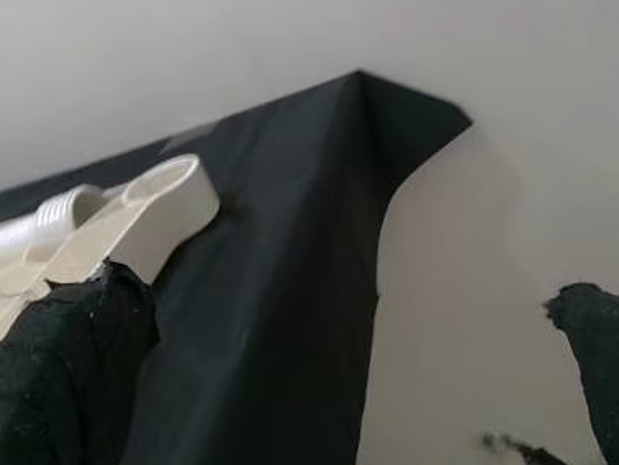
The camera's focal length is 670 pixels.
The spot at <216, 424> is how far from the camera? It's about 0.261m away.
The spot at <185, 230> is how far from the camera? It's about 0.418m away.
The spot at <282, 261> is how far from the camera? It's about 0.353m away.
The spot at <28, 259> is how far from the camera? It's about 0.410m away.
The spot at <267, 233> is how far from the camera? It's about 0.386m away.
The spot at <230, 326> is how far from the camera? It's about 0.315m away.
